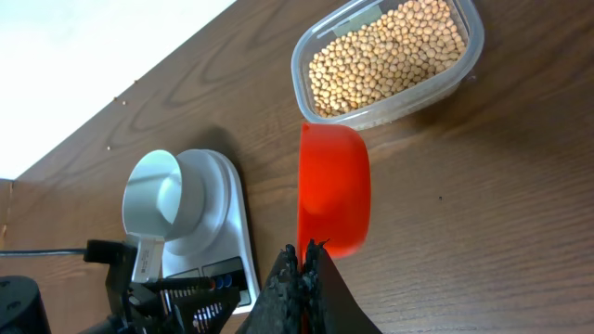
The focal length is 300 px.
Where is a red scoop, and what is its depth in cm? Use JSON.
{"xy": [335, 189], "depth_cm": 11.1}
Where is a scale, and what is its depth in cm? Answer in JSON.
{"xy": [232, 223], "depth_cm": 36.7}
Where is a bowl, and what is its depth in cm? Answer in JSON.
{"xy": [167, 189], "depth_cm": 41.4}
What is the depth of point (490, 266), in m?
0.243
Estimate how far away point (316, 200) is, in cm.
11.0
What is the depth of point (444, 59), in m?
0.248
